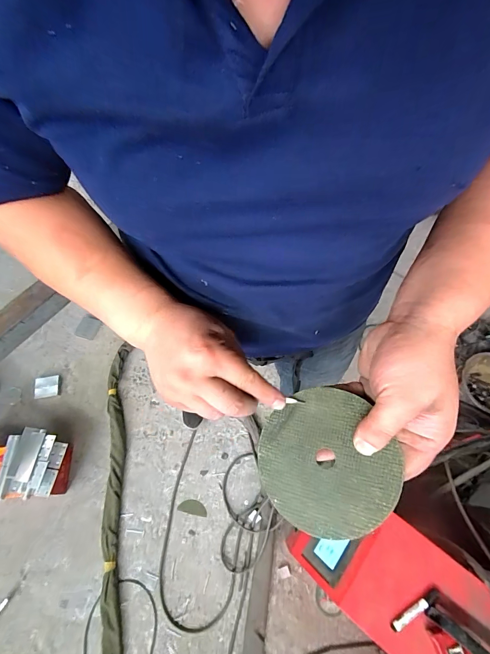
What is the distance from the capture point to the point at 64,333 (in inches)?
54.84

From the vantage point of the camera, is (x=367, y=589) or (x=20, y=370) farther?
(x=20, y=370)

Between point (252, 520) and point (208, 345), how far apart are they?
1.083 metres

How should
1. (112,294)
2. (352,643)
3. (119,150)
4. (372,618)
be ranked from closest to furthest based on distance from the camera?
(119,150), (112,294), (372,618), (352,643)

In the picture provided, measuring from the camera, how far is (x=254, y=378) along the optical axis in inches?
10.65

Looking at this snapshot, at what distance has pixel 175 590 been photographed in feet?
3.444

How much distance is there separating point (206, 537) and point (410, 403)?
1.131 metres

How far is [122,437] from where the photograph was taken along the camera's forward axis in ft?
4.021

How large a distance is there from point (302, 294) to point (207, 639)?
1.226 meters

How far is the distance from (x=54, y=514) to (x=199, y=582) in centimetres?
55.7

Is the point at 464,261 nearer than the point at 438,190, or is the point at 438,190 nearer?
the point at 438,190

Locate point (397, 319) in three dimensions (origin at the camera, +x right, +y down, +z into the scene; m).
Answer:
(0.125, -0.007, 0.268)

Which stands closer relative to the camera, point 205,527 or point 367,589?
point 367,589

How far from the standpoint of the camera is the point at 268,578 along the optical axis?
3.478 feet

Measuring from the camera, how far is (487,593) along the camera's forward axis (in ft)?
2.463

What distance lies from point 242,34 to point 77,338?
1440 millimetres

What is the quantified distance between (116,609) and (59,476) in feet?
1.439

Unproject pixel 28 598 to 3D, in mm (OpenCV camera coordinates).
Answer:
(-687, 859, 1027)

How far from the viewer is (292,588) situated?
1060 mm

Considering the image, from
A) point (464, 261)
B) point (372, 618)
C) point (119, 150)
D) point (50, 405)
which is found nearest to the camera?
point (119, 150)

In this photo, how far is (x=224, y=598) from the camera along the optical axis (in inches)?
41.09

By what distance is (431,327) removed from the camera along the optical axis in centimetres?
23.7

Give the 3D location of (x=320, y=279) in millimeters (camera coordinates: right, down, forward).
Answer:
(68, -43, 291)
